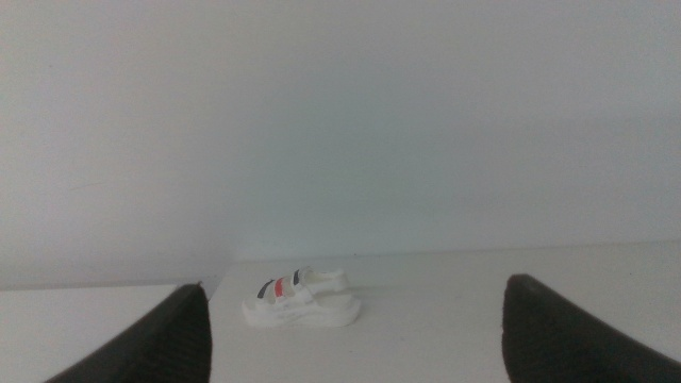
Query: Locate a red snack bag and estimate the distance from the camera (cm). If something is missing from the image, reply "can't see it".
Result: can't see it
